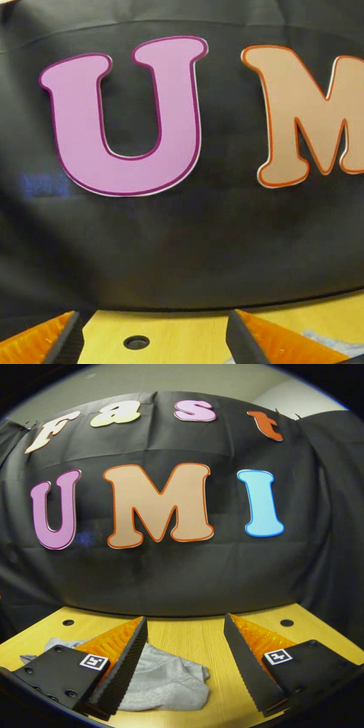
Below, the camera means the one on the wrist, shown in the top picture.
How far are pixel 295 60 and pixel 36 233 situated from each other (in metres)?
0.57

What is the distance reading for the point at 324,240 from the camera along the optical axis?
47.4cm

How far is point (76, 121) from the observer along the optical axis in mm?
406

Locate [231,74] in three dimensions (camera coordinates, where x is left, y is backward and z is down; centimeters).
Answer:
(-8.2, -40.8, -19.7)

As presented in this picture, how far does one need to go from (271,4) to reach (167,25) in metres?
0.22

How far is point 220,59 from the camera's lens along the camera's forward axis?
405 mm

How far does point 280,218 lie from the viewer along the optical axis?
447 mm

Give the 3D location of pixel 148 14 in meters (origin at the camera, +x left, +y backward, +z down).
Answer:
(0.048, -0.397, -0.336)

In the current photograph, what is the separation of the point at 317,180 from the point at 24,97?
20.89 inches

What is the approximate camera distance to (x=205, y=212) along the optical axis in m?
0.44

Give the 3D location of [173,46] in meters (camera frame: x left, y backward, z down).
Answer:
(0.008, -0.393, -0.249)

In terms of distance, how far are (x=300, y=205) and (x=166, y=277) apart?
27.8cm

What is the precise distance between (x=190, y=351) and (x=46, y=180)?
1.428ft

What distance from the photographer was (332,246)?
1.552 ft

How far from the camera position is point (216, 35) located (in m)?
0.40

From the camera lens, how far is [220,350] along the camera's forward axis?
40.9 cm

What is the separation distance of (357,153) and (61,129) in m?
0.52

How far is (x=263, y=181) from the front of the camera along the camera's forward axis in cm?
43.1
